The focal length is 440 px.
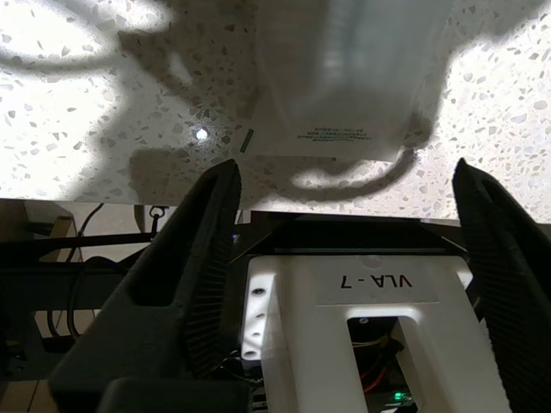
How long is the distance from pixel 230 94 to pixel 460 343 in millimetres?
257

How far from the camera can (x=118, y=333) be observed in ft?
0.244

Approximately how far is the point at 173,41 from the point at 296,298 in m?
0.223

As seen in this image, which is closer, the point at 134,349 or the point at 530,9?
the point at 134,349

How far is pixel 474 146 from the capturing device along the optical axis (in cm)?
18.7

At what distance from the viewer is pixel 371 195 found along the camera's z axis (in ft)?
0.664

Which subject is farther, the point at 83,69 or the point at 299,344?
the point at 299,344

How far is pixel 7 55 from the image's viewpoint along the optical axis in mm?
150

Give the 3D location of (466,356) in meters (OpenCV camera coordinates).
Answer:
(0.138, 0.108, 0.306)

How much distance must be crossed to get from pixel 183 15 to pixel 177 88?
27mm

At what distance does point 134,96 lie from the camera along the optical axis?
0.532ft

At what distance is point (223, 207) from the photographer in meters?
0.105

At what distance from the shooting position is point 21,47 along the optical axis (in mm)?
148

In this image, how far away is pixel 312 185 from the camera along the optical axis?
0.642 feet

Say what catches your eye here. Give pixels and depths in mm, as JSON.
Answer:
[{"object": "packet", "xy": [346, 53], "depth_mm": 146}]

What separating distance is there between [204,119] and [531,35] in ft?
0.420

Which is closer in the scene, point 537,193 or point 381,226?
point 537,193

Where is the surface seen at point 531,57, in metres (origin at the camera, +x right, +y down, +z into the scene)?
(0.100, -0.058, 0.161)
